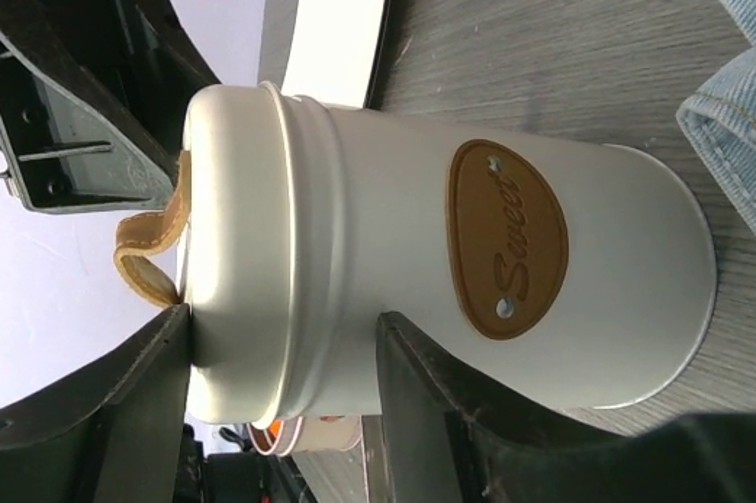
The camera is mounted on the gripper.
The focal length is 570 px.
(1) Which way should the camera turn, left or right, for the denim cloth near (723, 119) to still be visible after whatever is at the centre of the current view has left the frame?
Solution: Right
(2) If the robot clears objects from left to right in the image, which does it pick first, the brown strap near (145, 235) or the brown oval label near (507, 225)?
Solution: The brown strap
(3) Starting at the brown oval label near (507, 225) in the picture, which horizontal direction leads away from the brown strap near (145, 235), right or left?
Solution: Right
